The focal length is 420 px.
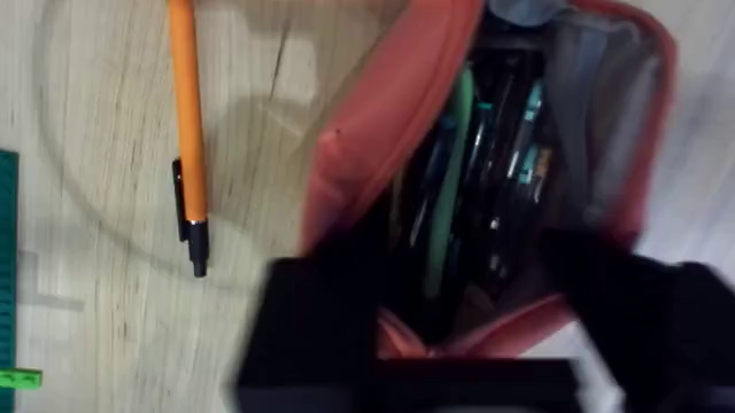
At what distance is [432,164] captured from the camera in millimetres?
209

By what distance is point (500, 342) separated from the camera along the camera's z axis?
194 mm

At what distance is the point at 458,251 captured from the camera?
21.8cm

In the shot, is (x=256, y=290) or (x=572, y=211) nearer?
(x=572, y=211)

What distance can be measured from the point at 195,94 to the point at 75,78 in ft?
0.180

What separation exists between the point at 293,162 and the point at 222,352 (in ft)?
0.420

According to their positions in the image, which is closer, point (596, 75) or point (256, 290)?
point (596, 75)

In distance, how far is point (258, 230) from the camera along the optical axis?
9.19 inches

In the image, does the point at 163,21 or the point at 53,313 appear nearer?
the point at 163,21

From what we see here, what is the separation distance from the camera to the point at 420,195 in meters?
0.211

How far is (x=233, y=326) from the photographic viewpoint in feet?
0.827

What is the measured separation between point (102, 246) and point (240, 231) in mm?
72

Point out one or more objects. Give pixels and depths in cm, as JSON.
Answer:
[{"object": "orange pen", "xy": [187, 126], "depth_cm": 20.3}]

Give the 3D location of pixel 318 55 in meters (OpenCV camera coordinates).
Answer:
(-0.023, -0.077, 0.207)

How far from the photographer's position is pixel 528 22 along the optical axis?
7.67 inches

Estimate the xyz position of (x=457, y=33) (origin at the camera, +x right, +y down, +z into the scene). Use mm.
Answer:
(35, -67, 158)

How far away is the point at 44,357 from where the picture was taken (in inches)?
9.48

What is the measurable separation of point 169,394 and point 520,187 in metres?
0.243
